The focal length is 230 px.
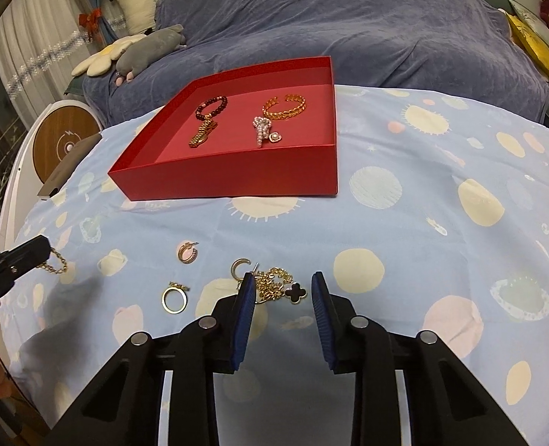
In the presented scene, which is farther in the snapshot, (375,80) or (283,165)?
(375,80)

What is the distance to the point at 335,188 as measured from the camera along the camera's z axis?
6.86 inches

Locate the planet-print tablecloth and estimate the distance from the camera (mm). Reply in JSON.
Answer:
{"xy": [414, 207], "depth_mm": 162}

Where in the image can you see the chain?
[54,262]

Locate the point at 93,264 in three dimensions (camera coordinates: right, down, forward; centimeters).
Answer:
(-20.2, 4.7, 19.7)

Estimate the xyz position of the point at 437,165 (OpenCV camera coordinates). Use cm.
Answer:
(15.1, -5.3, 17.2)

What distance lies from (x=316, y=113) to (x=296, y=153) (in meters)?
0.145

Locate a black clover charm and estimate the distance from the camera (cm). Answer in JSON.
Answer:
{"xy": [295, 293], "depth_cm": 14.5}

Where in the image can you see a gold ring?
[174,298]

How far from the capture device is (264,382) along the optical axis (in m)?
0.115

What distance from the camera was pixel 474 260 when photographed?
12.3 centimetres

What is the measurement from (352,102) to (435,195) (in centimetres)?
17.4

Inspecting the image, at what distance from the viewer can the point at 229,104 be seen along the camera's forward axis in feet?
1.091

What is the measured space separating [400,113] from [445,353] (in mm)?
279

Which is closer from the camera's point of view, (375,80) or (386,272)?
(386,272)

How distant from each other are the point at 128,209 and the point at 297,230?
19.9cm

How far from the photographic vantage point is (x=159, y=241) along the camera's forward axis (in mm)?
195

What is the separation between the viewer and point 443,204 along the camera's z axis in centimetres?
15.5

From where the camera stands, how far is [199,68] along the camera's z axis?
2.326 ft

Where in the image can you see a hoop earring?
(188,253)

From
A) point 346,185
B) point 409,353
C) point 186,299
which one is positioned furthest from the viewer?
point 346,185

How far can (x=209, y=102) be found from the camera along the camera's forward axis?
35.2 cm
